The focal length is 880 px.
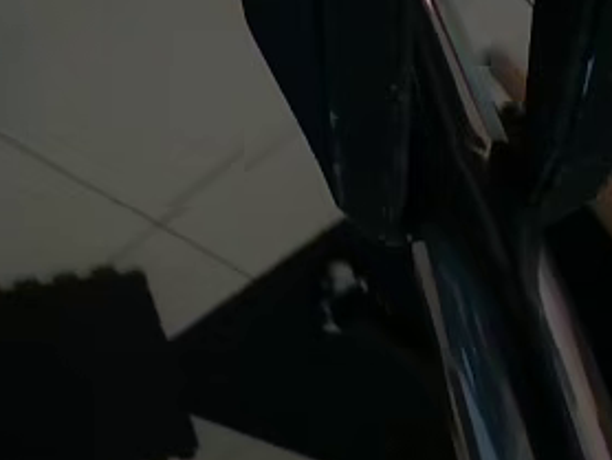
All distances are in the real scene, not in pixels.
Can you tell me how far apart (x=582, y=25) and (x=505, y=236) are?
28 millimetres

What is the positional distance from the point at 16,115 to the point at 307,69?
0.908 metres

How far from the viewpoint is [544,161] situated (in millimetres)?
91

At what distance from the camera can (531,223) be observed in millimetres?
98

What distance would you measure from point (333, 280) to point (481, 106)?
1.024 metres

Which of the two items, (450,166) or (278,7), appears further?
(450,166)

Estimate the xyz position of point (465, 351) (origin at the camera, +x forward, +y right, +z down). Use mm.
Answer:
(92, 17, 13)

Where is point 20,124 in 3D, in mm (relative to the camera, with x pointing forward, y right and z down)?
(940, -290, -106)

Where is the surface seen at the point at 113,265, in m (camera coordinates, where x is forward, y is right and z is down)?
(1.106, -0.237, 0.045)

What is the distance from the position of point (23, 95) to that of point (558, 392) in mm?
900

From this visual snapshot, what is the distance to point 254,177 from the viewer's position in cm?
104.0

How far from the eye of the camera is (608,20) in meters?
0.073

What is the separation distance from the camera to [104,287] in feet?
3.693

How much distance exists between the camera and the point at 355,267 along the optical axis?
3.852 feet

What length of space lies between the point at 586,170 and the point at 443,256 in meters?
0.018

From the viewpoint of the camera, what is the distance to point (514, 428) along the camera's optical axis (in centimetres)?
8.6

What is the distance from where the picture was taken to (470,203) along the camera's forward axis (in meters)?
0.099

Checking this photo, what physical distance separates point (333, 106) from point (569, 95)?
0.073 ft

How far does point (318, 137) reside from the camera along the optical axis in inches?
3.46
